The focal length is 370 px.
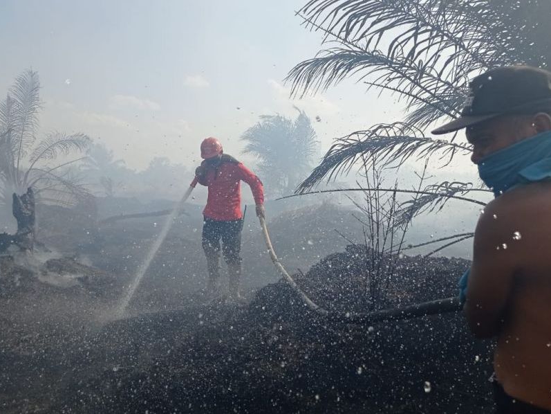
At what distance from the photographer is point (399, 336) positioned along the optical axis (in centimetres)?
311

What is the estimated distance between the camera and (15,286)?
6.26m

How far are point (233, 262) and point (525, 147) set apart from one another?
5141 millimetres

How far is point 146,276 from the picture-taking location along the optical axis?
30.1ft

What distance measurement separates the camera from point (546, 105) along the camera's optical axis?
1.38m

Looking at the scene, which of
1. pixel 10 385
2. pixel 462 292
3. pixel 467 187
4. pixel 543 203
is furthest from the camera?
pixel 467 187

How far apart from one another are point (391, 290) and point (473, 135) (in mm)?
2745

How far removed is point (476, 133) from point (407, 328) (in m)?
2.14

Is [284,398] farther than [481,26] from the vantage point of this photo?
No

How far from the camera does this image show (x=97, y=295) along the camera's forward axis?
277 inches

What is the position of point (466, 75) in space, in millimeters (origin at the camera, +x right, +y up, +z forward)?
(2051, 1414, 4161)

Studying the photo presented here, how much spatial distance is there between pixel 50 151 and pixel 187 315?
10.7 m

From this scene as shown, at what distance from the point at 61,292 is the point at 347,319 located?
6.00 m

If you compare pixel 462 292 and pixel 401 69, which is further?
pixel 401 69

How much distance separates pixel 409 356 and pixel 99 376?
2.75m

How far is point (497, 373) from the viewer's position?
4.73ft

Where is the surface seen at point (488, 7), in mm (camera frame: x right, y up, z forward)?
(2088, 1965, 3809)

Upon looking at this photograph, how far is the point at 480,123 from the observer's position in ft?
4.85

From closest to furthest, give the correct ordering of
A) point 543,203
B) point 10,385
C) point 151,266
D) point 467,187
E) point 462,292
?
1. point 543,203
2. point 462,292
3. point 10,385
4. point 467,187
5. point 151,266

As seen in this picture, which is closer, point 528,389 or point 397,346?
point 528,389

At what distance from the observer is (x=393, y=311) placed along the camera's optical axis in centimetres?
228

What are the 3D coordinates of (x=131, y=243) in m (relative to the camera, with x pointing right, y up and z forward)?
(-5.19, -1.31, 13.10)

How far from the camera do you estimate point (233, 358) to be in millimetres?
3238
